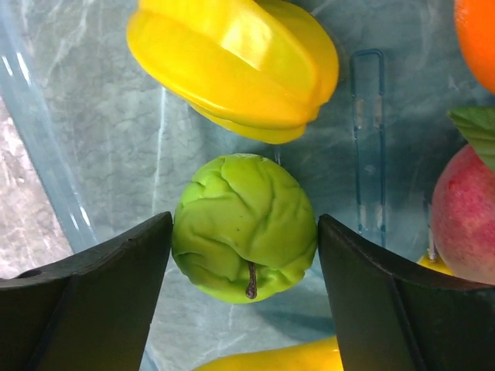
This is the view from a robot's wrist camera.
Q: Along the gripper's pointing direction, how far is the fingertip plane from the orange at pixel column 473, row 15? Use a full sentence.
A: The approach-axis offset between the TCP and the orange at pixel column 473, row 15 is 0.009 m.
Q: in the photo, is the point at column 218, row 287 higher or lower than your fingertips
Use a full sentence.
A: The point at column 218, row 287 is lower in the photo.
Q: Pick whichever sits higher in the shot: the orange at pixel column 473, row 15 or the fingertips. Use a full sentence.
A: In the shot, the orange at pixel column 473, row 15 appears higher than the fingertips.
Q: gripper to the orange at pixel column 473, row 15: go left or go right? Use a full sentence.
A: Measured against the claw, the orange at pixel column 473, row 15 lies right.
